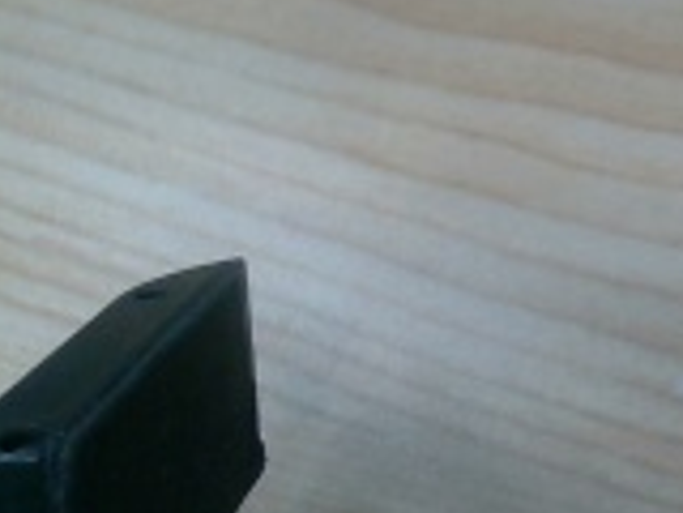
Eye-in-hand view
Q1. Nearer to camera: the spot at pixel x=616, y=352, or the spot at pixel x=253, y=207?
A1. The spot at pixel x=616, y=352

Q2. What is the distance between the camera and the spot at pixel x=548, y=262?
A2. 0.123 metres

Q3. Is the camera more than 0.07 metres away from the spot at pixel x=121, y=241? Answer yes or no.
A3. Yes

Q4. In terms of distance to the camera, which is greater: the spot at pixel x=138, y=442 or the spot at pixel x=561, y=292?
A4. The spot at pixel x=561, y=292

